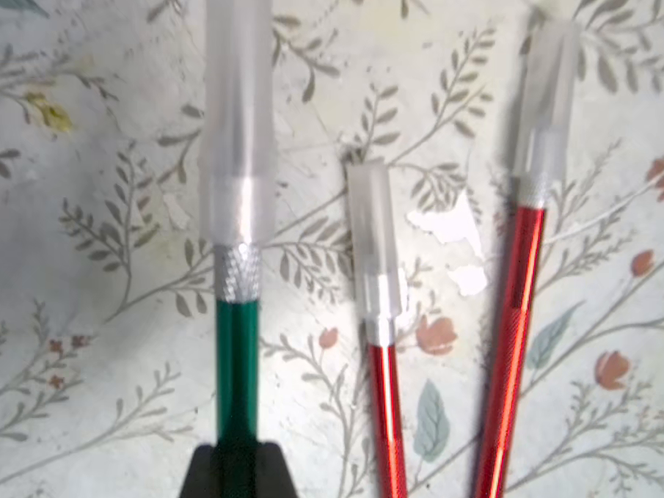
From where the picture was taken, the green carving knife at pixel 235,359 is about 85 millimeters away.
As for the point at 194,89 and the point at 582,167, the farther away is the point at 582,167.
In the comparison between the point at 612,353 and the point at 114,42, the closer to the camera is the point at 114,42.
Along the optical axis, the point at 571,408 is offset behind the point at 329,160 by 34 millimeters.
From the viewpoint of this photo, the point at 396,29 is 140 millimeters away.
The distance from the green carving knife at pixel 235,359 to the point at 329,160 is 73 millimeters.
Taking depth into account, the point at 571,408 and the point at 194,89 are 147 millimeters apart.
